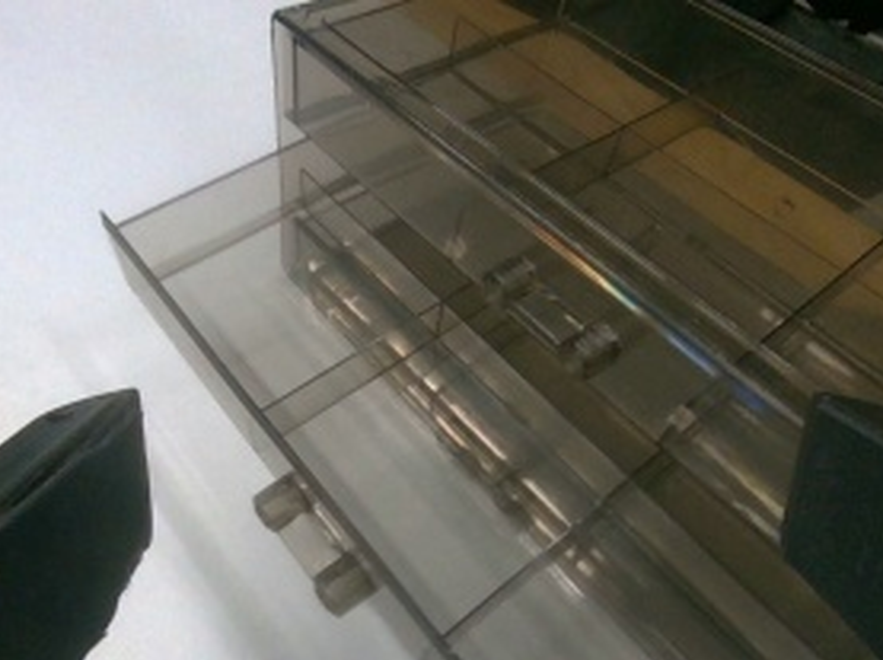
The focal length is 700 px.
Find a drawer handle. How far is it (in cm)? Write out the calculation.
Location: (288, 514)
Endpoints: (270, 485), (356, 603)
Size in pixels = sqrt((356 - 270)^2 + (603 - 485)^2) = 146 px
True size ≈ 3.5 cm
Distance from the camera = focal length * true size / size in pixels = 700 * 3.5 / 146 = 16.8 cm
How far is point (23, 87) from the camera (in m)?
0.339
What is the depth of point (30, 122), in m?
0.323
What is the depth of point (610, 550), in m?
0.192
